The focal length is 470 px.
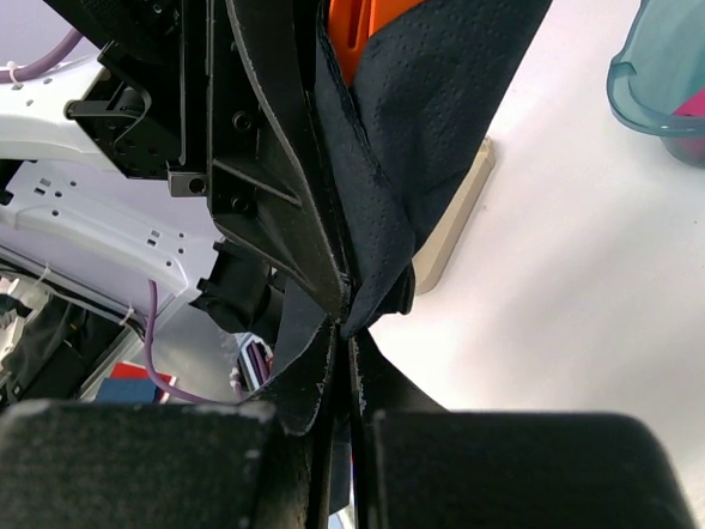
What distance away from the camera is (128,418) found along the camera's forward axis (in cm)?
3.4

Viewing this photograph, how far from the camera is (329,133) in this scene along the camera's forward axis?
0.126 metres

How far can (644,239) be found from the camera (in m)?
0.382

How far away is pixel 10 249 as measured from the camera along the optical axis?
69.2cm

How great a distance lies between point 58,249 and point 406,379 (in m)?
0.773

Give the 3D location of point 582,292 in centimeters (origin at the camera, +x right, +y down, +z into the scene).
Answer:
(19.3, 2.4, 39.3)

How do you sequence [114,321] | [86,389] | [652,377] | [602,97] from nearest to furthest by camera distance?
[652,377] < [602,97] < [114,321] < [86,389]

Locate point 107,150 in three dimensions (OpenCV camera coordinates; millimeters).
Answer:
(-151, -70, 287)

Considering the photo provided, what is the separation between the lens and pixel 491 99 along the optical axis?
104mm

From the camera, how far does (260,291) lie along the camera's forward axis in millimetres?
524

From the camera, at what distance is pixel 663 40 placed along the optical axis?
1.368 ft

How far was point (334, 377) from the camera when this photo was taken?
0.330 feet

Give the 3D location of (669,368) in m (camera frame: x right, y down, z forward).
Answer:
(0.224, 0.073, 0.327)

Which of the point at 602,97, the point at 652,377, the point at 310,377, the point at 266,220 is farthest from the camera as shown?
the point at 602,97

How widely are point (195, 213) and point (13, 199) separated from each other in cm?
39.5

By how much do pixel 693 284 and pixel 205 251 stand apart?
434mm

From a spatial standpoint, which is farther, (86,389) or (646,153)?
(86,389)

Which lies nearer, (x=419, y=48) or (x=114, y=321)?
(x=419, y=48)

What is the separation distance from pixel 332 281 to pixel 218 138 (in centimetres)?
7.3

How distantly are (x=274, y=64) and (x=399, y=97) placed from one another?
0.151 feet

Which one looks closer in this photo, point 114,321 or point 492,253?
point 492,253

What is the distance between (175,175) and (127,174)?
15.1cm

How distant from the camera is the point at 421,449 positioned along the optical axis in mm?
33
